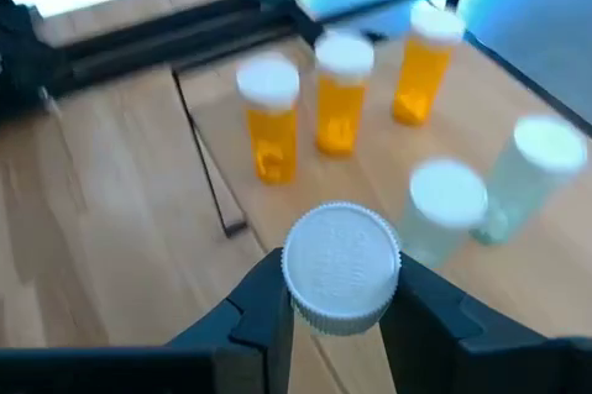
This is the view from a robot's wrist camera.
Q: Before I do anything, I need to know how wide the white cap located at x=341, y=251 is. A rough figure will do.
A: 25 mm.
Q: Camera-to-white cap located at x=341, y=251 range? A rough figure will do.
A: 85 mm.
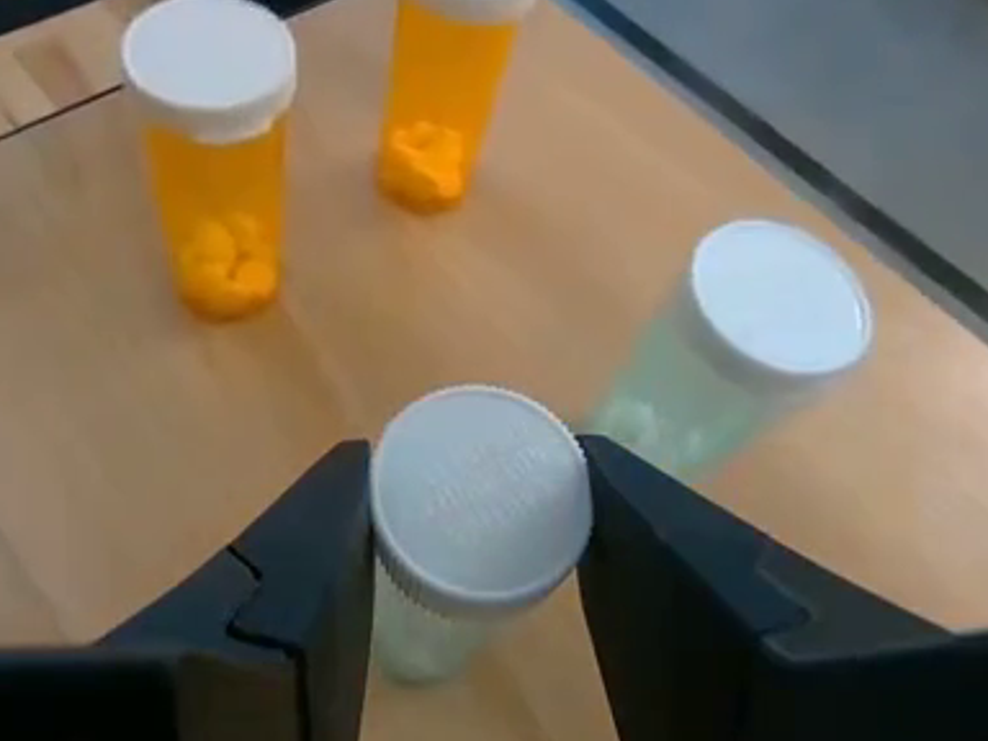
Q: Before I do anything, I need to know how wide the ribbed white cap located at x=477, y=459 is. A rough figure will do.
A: 24 mm.
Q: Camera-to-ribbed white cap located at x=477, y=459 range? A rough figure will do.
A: 93 mm.
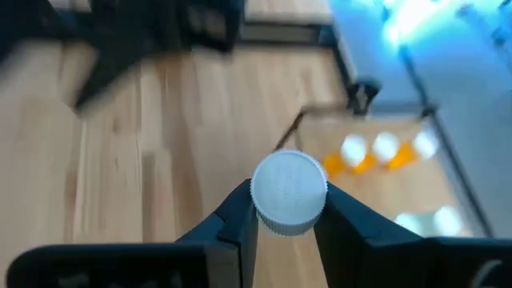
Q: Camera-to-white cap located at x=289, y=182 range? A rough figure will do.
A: 85 mm.
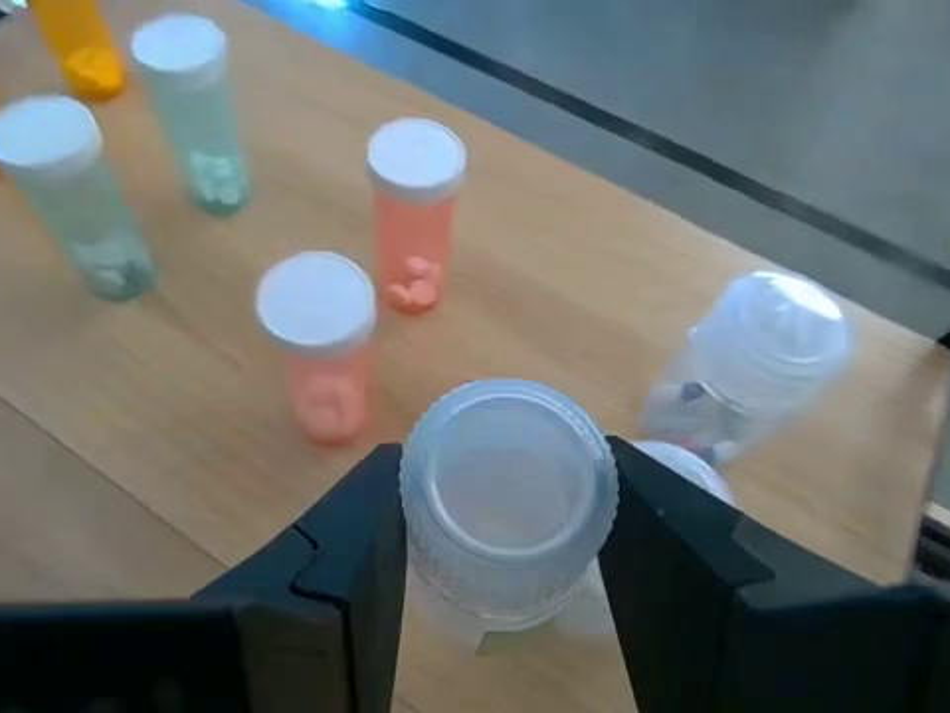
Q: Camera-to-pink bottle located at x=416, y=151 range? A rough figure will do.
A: 170 mm.
